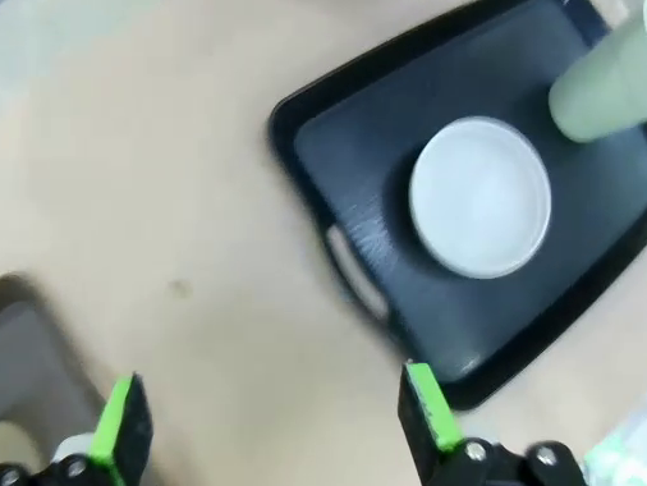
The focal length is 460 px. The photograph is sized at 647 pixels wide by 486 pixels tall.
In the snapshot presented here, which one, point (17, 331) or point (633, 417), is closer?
point (17, 331)

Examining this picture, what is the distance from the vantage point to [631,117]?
1.024ft

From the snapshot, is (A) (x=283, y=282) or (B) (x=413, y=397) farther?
(A) (x=283, y=282)

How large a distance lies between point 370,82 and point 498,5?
16.7cm

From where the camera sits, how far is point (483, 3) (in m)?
0.388

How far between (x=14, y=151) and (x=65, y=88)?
7.2cm

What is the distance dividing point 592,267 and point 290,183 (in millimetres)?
295

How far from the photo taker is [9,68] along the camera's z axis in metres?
1.161

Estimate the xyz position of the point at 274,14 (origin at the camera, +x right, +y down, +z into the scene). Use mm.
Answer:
(-43, -206, 384)

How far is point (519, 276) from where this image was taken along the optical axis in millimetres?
385

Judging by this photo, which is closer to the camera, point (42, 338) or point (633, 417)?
point (42, 338)

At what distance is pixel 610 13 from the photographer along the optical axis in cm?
43.9

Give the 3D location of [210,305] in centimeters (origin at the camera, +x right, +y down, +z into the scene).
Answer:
(-8.8, 4.8, 35.3)

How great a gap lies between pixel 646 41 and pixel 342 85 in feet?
0.796

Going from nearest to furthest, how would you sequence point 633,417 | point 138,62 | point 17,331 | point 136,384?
1. point 136,384
2. point 17,331
3. point 138,62
4. point 633,417

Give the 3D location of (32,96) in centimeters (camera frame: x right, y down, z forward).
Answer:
(-26.2, -13.4, 34.9)

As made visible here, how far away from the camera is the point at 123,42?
0.364 m

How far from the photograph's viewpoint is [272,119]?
0.343m

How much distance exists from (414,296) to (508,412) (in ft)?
0.468

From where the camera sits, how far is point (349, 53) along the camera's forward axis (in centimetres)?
38.9

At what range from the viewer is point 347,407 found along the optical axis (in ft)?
1.178

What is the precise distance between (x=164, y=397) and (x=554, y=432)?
1.166ft

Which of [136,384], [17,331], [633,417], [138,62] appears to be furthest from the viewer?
[633,417]
